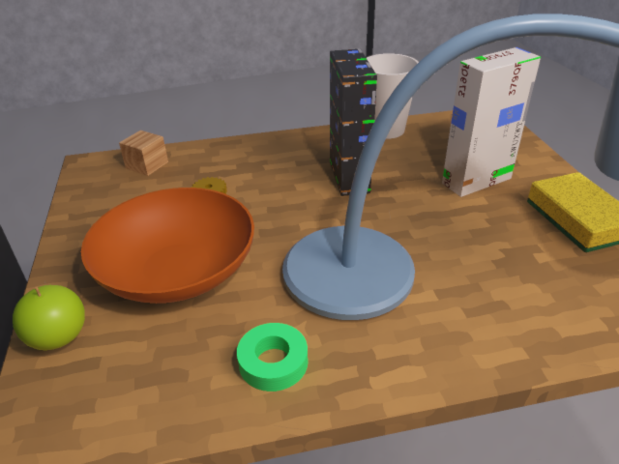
### Say the depth of the block at column 143, row 152. Measure in centimetres.
75.6

### Estimate the distance between the camera and the spot at column 378, row 71. Measure in centimetres.
84.9

### Which of the spot at column 378, row 150 and the spot at column 451, row 141 is the camera farther from?
spot at column 451, row 141

### Depth reading at the box at column 488, row 119 in centimetres?
66.1

### The spot at column 566, row 195 to the block at column 143, row 152, how far in centimetres?
55.8

### What's the camera depth reading for the spot at column 155, row 408 in centimetres?
47.3

### Can you measure the box at column 488, row 119 to the spot at column 451, row 141 in centimetres?
5.7

